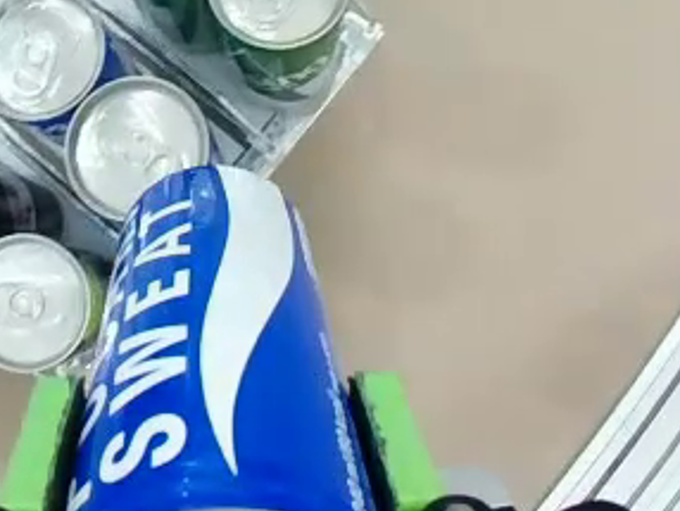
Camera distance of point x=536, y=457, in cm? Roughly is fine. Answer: That's 44 cm.
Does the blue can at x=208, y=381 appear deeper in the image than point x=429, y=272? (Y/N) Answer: N
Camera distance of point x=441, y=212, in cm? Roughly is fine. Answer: Depth: 44 cm.
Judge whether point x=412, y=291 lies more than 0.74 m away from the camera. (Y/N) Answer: N
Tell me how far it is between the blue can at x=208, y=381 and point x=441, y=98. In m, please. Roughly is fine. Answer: It's about 0.34 m.
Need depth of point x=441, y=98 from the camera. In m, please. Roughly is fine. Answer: Maybe 0.44 m.
